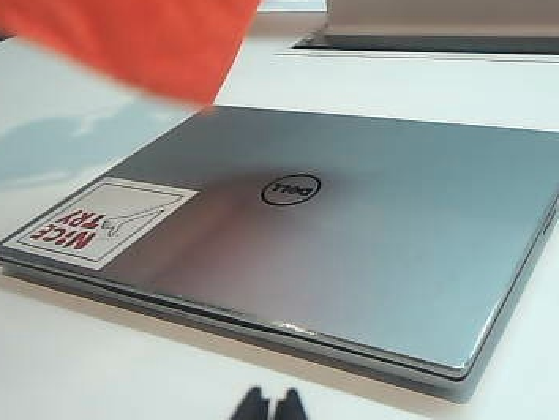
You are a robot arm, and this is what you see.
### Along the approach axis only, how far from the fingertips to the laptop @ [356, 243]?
9.7 inches.

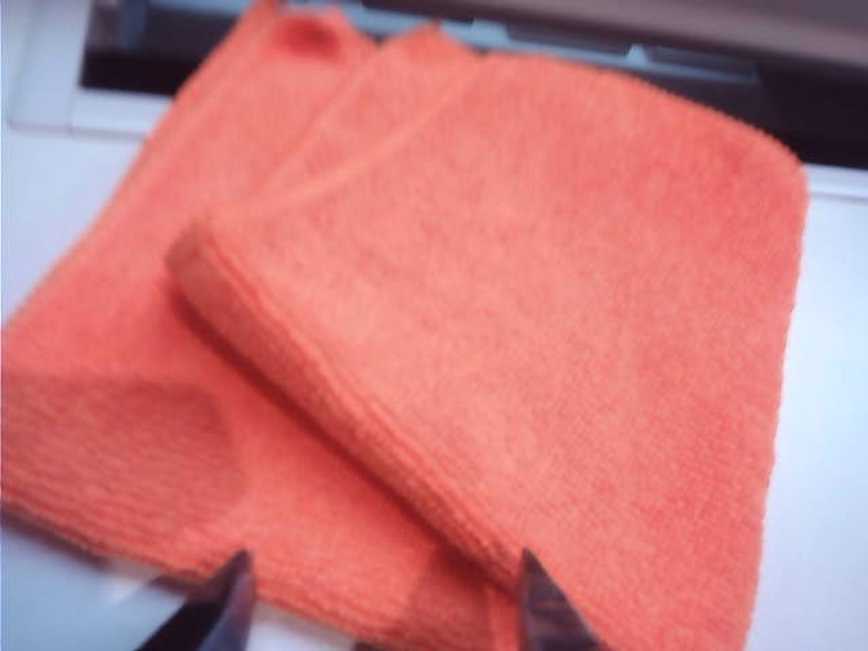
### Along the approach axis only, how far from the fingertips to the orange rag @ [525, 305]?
2.8 inches.

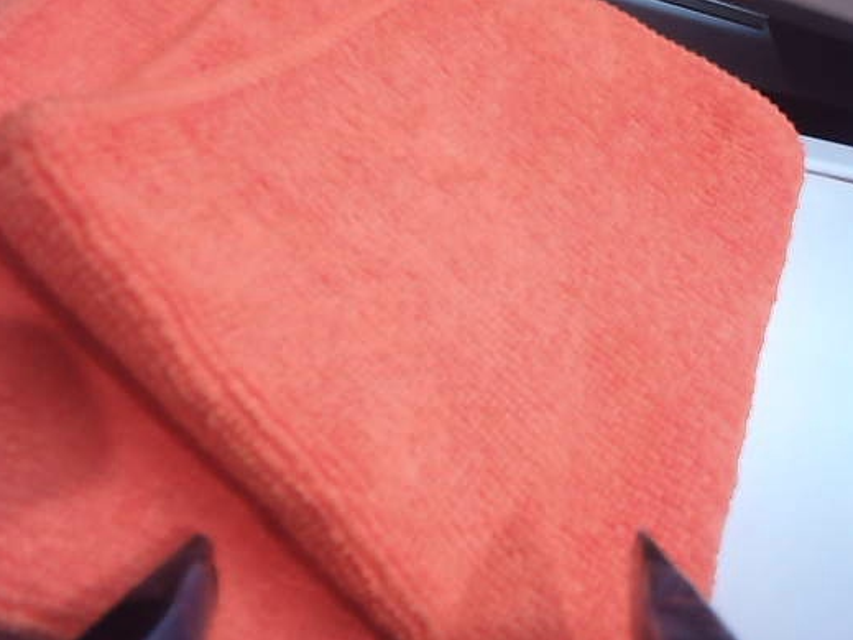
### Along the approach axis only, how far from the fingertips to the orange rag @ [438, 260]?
2.5 inches.

